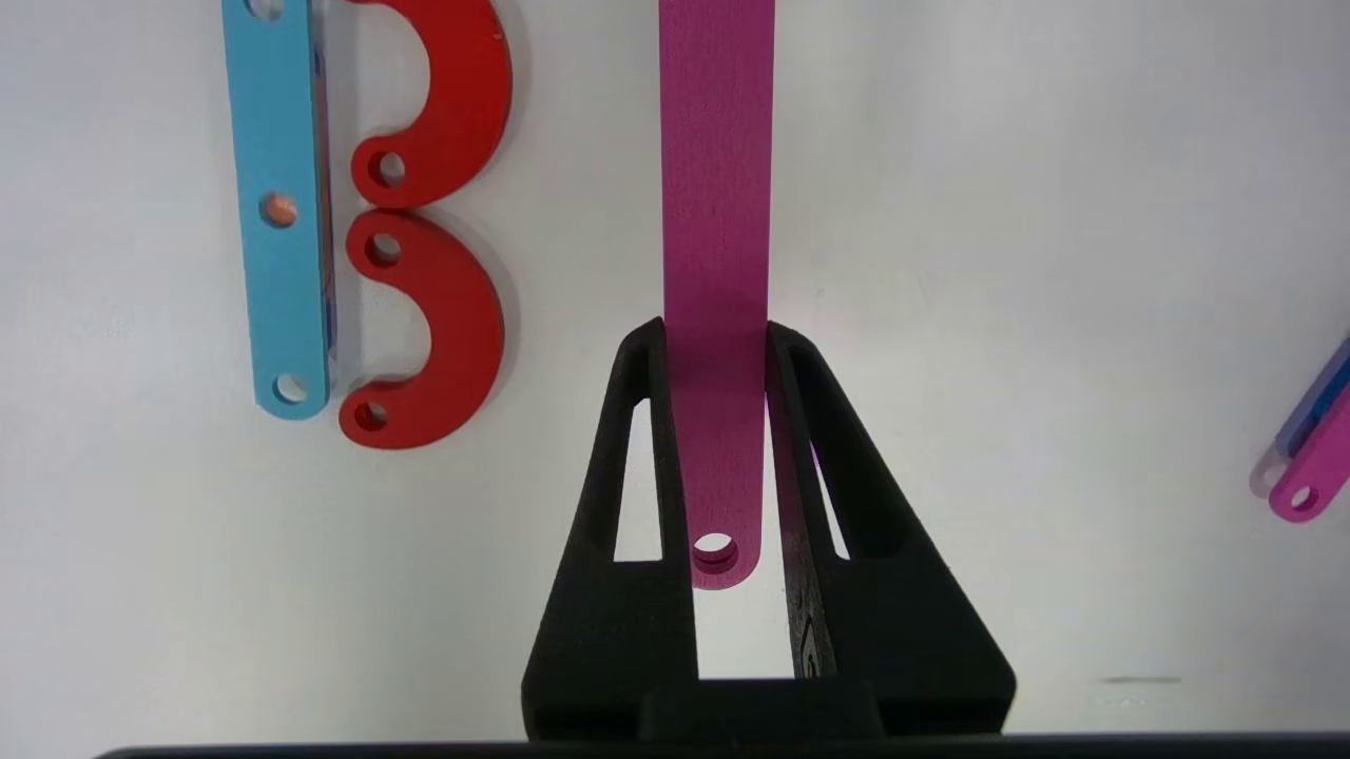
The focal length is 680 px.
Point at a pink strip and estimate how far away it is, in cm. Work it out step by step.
Position in the image: (714, 298)
Edges: (664, 294), (767, 294)
Span in pixels = 767 - 664 = 103 px
Actual span ≈ 1.8 cm
Depth = focal length · actual span / span in pixels = 680 · 1.8 / 103 = 11.9 cm
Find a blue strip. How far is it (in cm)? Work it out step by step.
Position in the image: (274, 64)
Edges: (239, 211), (325, 204)
Span in pixels = √((325 - 239)² + (211 - 204)²) = 86 px
Actual span ≈ 2.2 cm
Depth = focal length · actual span / span in pixels = 680 · 2.2 / 86 = 17.4 cm
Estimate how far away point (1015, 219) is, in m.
0.21
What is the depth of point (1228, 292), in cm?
21.7
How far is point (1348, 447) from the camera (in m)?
0.23
